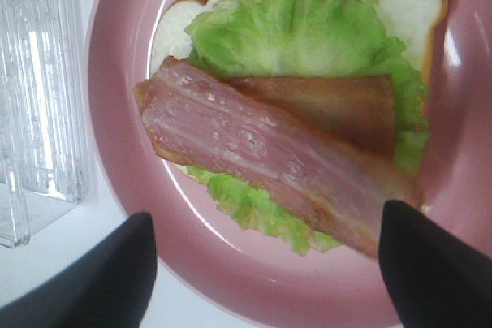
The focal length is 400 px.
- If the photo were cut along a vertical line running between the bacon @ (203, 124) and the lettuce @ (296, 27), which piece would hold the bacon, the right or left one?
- Left.
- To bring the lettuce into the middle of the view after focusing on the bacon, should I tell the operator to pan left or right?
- Right.
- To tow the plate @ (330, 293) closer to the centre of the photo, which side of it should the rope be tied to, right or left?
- Left.
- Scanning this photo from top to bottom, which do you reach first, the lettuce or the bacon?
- The lettuce.
